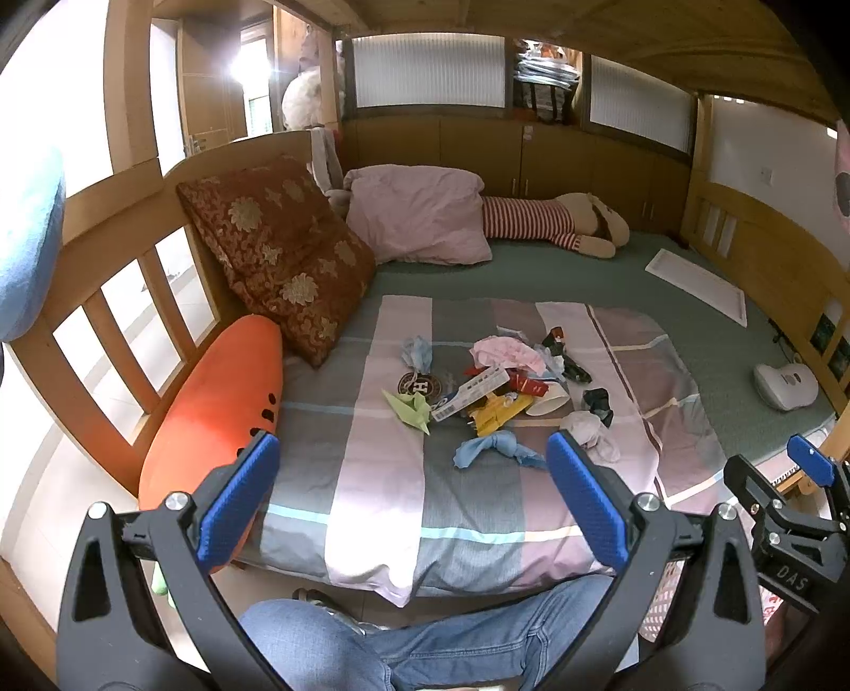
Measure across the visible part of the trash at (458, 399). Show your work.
Real span ≈ 14.0 cm
Edge pixels: (430, 417), (505, 370)
Span in pixels = √((505 - 430)² + (417 - 370)²) = 89 px
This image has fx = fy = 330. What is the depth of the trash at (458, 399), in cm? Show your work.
Distance from the camera = focal length × real span / span in pixels = 330 × 14.0 / 89 = 51.9 cm
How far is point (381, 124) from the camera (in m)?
1.258
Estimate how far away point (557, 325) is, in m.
0.752
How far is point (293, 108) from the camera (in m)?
1.150
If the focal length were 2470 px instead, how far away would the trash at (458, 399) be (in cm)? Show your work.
Distance from the camera = focal length × real span / span in pixels = 2470 × 14.0 / 89 = 388.5 cm
